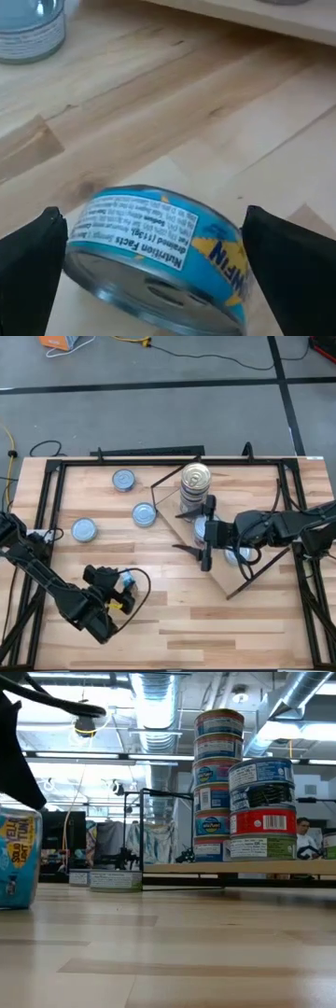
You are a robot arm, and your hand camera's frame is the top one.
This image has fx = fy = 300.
The blue-and-yellow tin at <151, 252> relative to the end effector axis, up/down, as seen from the wrist camera, in cm?
=> Down: 0.5 centimetres.
